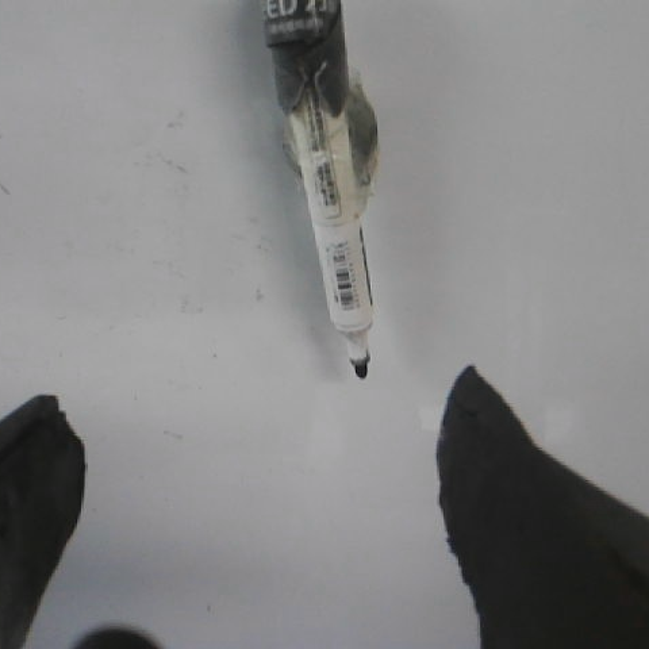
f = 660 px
| offset from gripper axis to the marker located at (331, 131) | Right 2.1 cm; up 5.0 cm |
| forward distance from fingertips along the gripper's pointing direction to the marker located at (331, 131) | 9.0 cm |
